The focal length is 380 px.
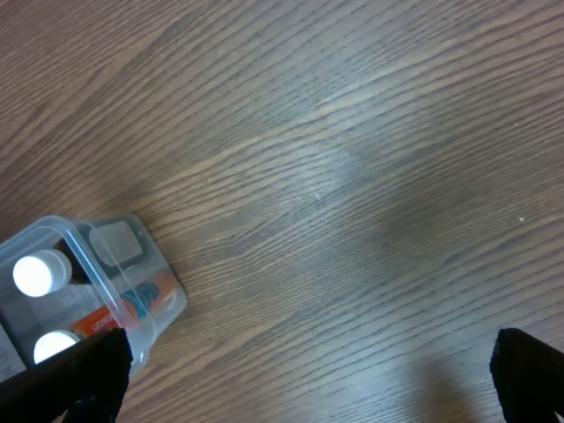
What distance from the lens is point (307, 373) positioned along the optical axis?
1.215 feet

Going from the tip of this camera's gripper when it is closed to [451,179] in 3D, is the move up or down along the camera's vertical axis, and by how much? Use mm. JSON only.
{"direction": "up", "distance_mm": 62}

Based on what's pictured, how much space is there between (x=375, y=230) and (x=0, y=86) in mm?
393

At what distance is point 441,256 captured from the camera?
0.32 m

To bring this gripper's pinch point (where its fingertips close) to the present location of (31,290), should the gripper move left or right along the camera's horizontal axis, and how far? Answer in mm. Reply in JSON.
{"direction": "left", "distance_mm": 182}

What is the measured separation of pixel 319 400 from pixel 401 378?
0.274 ft

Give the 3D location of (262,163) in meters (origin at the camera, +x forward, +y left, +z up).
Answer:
(0.345, 0.017, 0.043)

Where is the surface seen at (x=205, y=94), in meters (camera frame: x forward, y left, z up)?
(0.347, 0.069, 0.105)

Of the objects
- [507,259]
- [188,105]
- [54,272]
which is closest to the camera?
[54,272]

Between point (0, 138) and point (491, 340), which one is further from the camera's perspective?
point (0, 138)

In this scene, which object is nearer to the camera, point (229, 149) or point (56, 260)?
point (56, 260)

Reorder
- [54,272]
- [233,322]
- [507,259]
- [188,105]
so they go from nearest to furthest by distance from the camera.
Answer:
[54,272], [507,259], [188,105], [233,322]

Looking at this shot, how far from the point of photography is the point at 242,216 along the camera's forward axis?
1.175 feet

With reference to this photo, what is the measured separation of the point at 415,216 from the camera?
32.3 cm

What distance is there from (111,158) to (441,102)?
307mm

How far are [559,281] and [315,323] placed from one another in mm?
215

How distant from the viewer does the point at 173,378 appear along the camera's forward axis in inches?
15.97

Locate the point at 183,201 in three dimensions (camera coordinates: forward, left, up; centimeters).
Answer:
(36.9, 9.2, 0.9)

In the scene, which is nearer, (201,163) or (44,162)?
(201,163)

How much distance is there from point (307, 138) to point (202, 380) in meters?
0.27

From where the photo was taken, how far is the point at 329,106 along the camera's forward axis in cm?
32.3

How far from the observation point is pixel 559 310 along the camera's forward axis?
0.31m

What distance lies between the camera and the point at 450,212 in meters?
0.32

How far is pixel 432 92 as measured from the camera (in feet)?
0.99

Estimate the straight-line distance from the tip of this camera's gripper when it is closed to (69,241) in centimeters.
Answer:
24.8

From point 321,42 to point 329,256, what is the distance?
185mm

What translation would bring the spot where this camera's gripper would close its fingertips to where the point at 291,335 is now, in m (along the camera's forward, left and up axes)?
(0.272, -0.004, -0.085)
